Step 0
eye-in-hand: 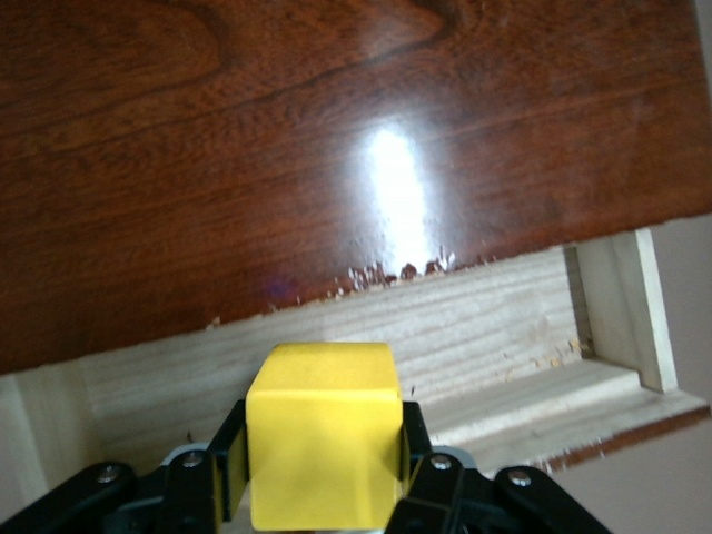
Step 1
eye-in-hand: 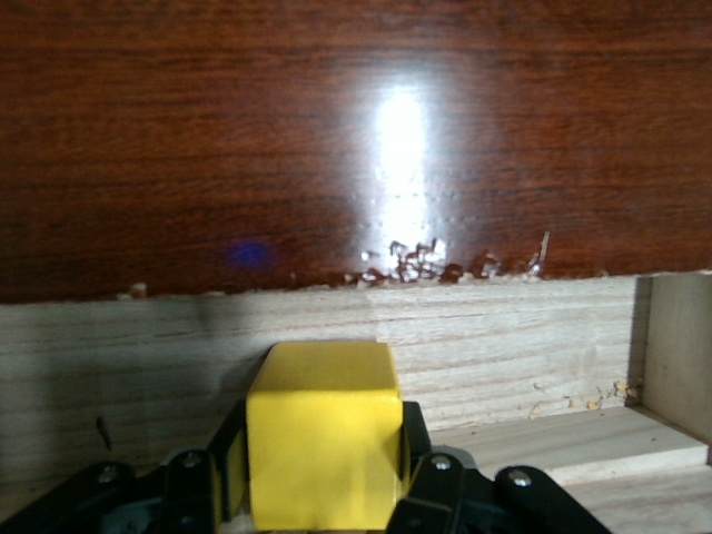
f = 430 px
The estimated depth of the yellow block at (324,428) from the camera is 132 millimetres.
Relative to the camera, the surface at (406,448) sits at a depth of 125 millimetres.
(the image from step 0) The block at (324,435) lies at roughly 135 millimetres from the camera.
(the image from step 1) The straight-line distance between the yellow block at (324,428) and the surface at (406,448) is 26 millimetres.
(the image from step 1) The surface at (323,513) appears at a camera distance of 135 millimetres.
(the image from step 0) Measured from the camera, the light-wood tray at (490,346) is 271 millimetres away.
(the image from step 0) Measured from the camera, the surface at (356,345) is 176 millimetres away.
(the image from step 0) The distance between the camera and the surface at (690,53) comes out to 190 millimetres.
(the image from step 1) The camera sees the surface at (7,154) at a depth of 80 millimetres.
